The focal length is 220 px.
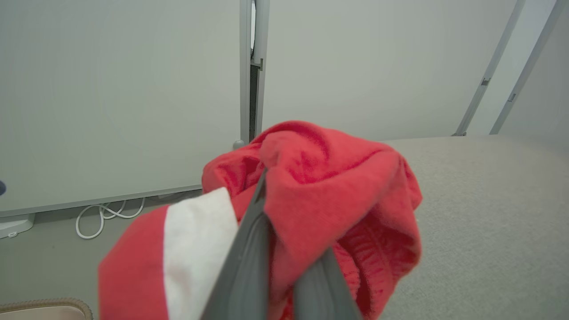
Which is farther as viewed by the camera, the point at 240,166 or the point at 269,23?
the point at 269,23

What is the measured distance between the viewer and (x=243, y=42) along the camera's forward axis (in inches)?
23.34

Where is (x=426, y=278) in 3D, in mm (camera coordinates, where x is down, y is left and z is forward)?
(119, -144, 209)

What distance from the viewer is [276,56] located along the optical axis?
0.639 meters

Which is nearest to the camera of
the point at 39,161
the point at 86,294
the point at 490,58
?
the point at 86,294

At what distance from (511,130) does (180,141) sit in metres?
1.403

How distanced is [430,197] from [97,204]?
953mm

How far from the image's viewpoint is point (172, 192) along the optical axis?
74.7 cm

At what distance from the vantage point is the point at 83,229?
65.3 cm

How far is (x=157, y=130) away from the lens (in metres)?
0.628

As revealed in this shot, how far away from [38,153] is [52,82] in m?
0.206

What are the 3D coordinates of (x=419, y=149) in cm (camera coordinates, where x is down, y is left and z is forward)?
(-2.0, -29.2, 45.2)

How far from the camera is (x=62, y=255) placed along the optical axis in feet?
1.884

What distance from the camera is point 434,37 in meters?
0.780

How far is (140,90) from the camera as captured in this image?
22.17 inches

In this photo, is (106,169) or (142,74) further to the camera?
(106,169)

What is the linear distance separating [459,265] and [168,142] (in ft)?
2.322

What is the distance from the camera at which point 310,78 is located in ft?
2.327

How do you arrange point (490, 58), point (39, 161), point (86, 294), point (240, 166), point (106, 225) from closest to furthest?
point (240, 166), point (86, 294), point (39, 161), point (106, 225), point (490, 58)

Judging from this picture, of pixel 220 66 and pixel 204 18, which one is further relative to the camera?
pixel 220 66

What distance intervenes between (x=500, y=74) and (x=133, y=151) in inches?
60.65

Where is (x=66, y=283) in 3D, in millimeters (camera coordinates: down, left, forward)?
(314, 540, 513)

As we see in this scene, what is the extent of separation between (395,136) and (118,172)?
1078 mm
